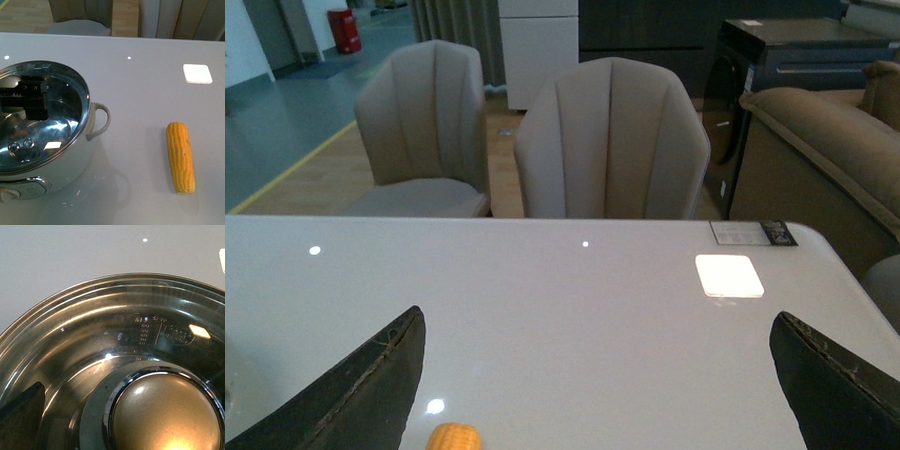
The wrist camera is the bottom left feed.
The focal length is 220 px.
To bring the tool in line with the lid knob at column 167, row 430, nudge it right.
